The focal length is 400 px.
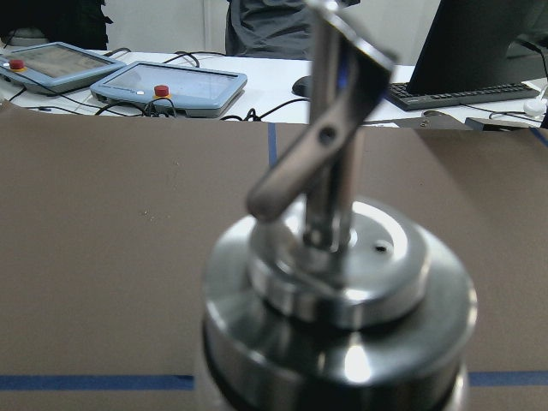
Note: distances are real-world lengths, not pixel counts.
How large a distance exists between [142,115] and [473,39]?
1.977ft

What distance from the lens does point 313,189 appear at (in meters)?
0.14

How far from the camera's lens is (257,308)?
0.475 ft

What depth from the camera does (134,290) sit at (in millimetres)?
310

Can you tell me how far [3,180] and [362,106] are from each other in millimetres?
435

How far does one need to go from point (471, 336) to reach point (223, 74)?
2.719ft

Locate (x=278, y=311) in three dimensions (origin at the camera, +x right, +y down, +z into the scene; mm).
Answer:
(1, 38, 141)

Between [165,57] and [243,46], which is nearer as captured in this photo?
[165,57]

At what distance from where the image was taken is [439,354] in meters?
0.13

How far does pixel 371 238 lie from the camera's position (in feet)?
0.49

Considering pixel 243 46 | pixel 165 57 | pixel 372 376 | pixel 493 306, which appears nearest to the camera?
pixel 372 376

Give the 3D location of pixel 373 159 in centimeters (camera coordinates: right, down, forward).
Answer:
(12.7, -5.7, 50.9)

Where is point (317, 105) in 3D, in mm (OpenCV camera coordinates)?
(13, -31, 126)

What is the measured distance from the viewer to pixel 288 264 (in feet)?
0.46

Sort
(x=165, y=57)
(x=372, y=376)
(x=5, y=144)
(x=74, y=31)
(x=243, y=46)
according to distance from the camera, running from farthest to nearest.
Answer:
(x=243, y=46), (x=74, y=31), (x=165, y=57), (x=5, y=144), (x=372, y=376)

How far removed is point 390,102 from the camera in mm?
950

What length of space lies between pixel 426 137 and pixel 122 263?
0.45m

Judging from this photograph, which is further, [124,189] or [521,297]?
[124,189]

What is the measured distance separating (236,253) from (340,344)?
0.186 feet

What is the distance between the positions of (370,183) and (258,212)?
35.5 centimetres

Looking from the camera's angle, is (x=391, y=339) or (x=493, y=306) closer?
(x=391, y=339)

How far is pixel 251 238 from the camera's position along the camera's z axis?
157mm

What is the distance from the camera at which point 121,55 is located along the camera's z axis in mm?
1099
